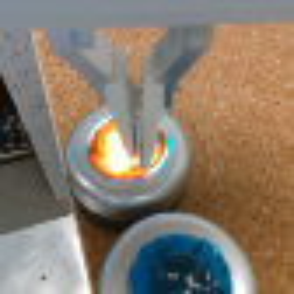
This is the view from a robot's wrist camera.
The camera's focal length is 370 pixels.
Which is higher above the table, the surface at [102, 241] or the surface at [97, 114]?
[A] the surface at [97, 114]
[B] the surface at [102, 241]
A
